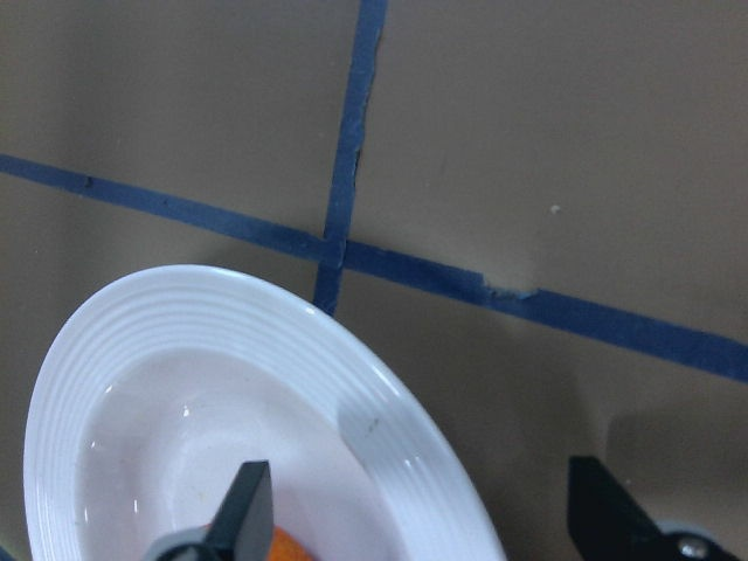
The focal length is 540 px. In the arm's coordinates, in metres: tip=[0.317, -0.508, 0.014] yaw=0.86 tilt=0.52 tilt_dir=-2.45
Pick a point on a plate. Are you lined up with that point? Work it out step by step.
Plate: at (191, 371)
Spot straight below the gripper: (416, 476)
Gap right in the picture ~ -0.088 m
Gap up in the picture ~ 0.026 m
Picture right, in the arm's axes = (cos(yaw), sin(yaw)) = (cos(0.86), sin(0.86)) = (0.652, 0.758)
Picture up, in the arm's axes = (-sin(yaw), cos(yaw)) = (-0.758, 0.652)
Move = gap right * picture right + gap up * picture up = -0.088 * (0.652, 0.758) + 0.026 * (-0.758, 0.652) = (-0.077, -0.050) m
Goal = tip + move = (0.317, -0.508) + (-0.077, -0.050) = (0.240, -0.558) m
Length of the move = sqrt((-0.077)**2 + (-0.050)**2) = 0.092 m
Lined up (within 0.02 m)? 0.092 >= 0.02, so no
